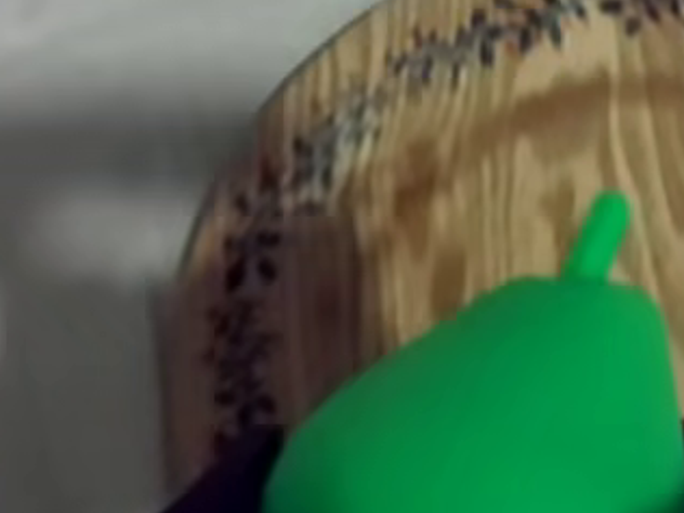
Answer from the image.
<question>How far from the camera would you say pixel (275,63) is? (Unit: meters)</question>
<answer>0.277 meters or so.</answer>
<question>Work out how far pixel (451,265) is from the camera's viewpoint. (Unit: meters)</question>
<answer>Maybe 0.279 meters.</answer>
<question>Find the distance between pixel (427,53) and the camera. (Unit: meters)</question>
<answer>The depth is 0.271 meters.</answer>
